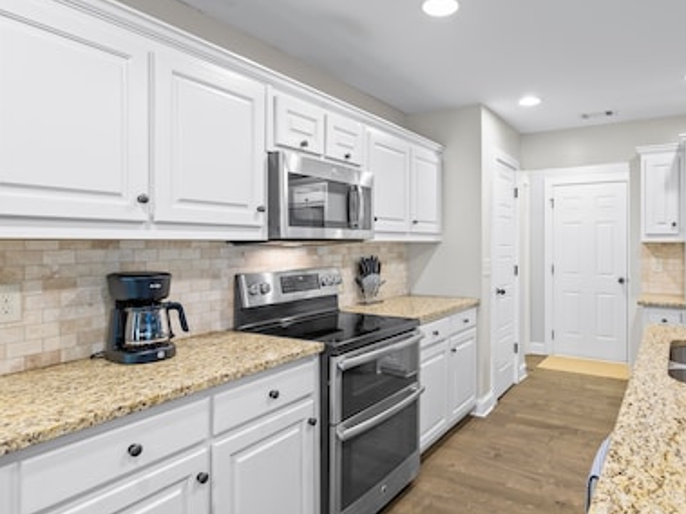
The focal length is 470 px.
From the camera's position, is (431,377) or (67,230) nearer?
(67,230)

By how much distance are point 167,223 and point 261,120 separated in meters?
0.68

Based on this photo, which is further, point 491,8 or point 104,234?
point 491,8

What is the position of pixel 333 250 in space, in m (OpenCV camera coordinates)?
(-0.04, -0.05, 3.20)

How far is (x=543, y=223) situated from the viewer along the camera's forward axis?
504 cm

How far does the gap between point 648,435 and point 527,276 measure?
441cm

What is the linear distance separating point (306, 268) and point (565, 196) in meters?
3.34

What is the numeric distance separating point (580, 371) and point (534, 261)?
1.30m

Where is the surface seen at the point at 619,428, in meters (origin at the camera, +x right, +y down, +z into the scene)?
(0.67, 0.41, 1.07)

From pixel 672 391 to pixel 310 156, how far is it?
1.88 metres

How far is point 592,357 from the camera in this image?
491cm

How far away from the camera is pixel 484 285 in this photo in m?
3.66

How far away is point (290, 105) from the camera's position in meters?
2.38

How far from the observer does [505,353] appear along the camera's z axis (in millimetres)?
4142

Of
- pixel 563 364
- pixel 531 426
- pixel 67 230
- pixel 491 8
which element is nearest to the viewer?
pixel 67 230

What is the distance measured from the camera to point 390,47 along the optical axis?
8.75 ft

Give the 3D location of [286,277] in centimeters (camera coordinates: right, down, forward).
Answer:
(-29, 11, 273)

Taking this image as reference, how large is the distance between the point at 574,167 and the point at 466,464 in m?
3.23

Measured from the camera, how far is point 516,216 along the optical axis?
14.3 feet

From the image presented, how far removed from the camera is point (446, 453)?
3.08 metres

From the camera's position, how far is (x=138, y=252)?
2126 millimetres

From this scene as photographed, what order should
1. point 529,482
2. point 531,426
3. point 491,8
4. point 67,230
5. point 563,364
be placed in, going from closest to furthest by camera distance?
point 67,230 < point 491,8 < point 529,482 < point 531,426 < point 563,364

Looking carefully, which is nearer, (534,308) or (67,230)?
(67,230)
